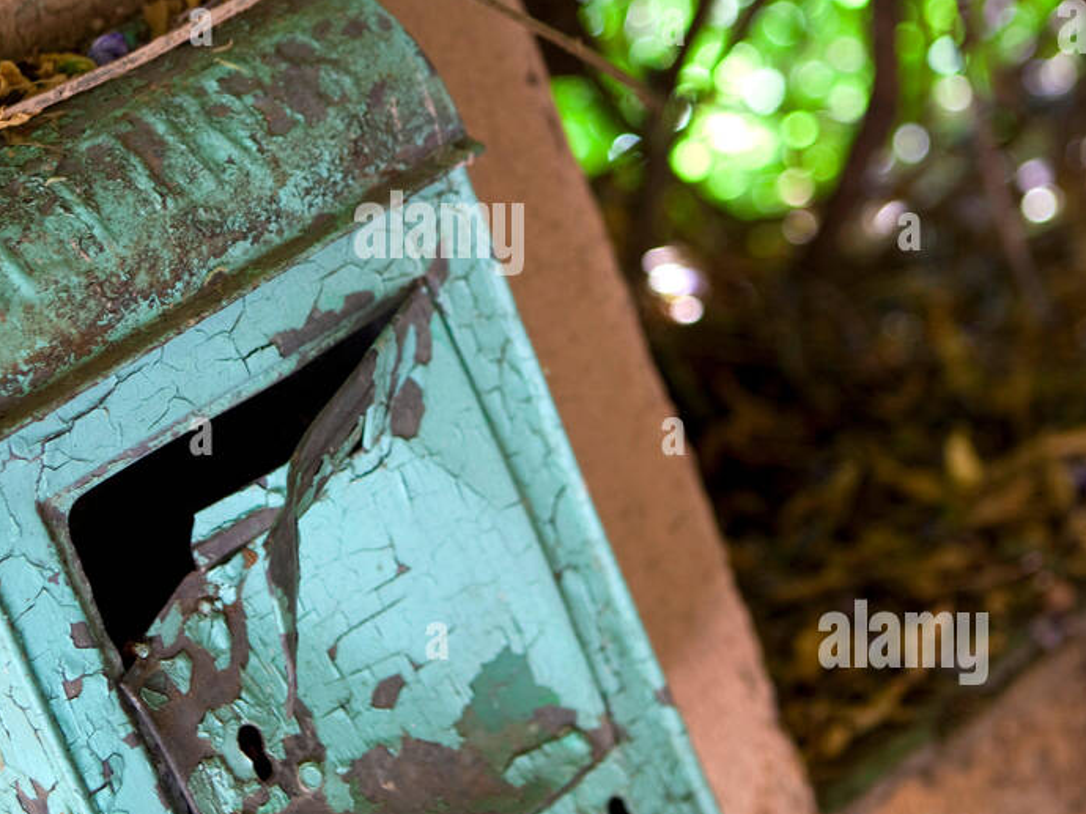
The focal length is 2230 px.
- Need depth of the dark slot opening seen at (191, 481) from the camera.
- about 696 mm
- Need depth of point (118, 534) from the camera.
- about 687 mm
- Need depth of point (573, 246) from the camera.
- about 913 mm
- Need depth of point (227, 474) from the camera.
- about 699 mm
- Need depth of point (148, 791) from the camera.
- about 669 mm
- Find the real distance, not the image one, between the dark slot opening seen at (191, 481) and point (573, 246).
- about 266 mm
